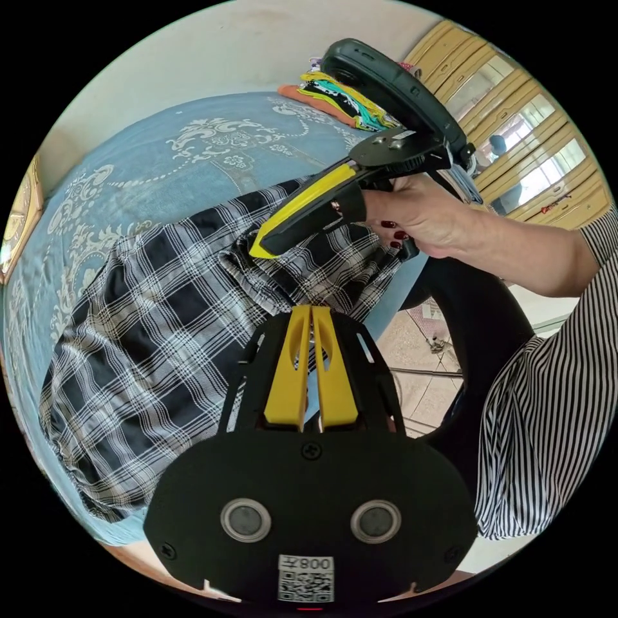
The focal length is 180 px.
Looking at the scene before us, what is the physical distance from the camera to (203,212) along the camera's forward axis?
23.6cm

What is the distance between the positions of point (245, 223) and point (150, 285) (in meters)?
0.179

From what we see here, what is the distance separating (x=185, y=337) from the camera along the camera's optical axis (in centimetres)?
20.3

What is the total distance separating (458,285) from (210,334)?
580 millimetres

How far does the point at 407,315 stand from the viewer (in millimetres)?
1224

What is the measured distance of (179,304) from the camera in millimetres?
208

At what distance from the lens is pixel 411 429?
1.060m

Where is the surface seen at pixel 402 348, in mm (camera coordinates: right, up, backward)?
(625, -229, -1152)

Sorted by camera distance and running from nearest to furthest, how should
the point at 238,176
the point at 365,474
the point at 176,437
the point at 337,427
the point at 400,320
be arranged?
the point at 365,474 → the point at 337,427 → the point at 176,437 → the point at 238,176 → the point at 400,320

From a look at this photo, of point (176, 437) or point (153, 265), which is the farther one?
point (153, 265)

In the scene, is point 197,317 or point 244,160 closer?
point 197,317

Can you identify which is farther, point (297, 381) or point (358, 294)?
point (358, 294)

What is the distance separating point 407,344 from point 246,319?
1.229 m

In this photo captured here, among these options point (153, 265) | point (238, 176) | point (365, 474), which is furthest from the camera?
point (238, 176)

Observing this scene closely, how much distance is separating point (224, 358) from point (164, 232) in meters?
0.216

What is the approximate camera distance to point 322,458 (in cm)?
4.5

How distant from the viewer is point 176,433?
0.528 ft

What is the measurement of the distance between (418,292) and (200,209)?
0.714 m

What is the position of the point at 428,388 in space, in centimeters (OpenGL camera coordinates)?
(91.8, -57.5, -118.4)

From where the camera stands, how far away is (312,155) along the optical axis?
0.388 metres

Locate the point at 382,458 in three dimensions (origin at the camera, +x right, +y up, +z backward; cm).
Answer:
(2.2, -4.5, -4.4)

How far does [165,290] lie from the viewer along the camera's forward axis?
0.664 feet

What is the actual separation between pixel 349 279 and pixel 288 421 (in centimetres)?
26.5
